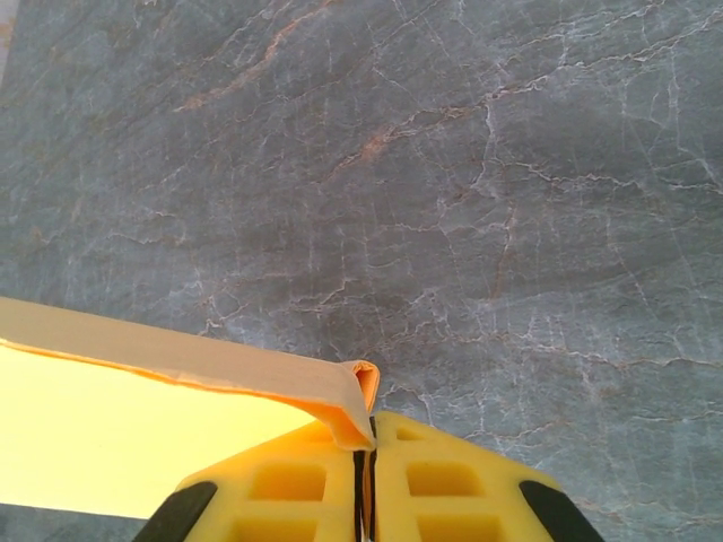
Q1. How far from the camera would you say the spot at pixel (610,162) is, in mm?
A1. 174 millimetres

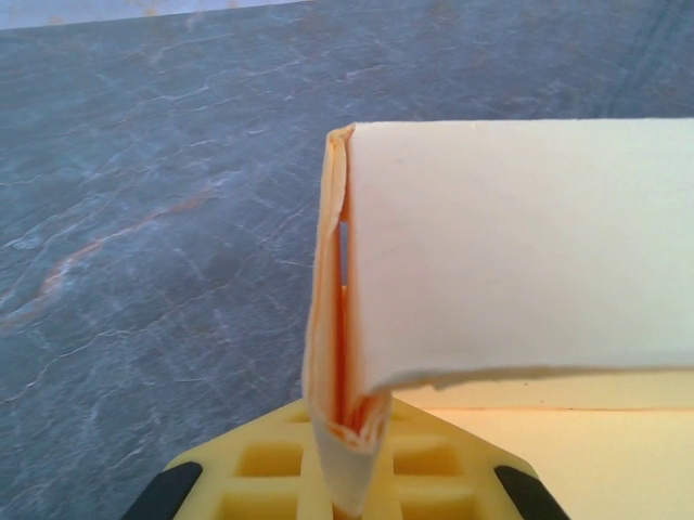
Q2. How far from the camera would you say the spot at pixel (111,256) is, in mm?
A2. 174 millimetres

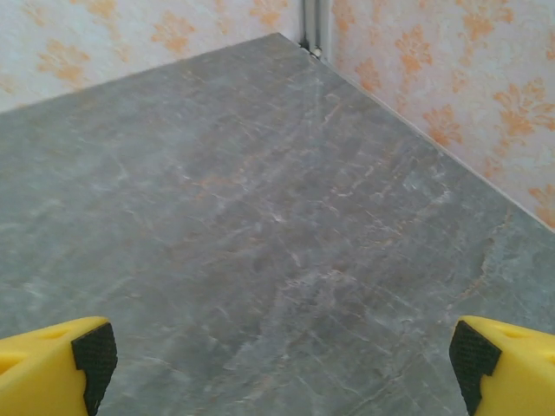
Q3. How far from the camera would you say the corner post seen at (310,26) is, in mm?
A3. 510 millimetres

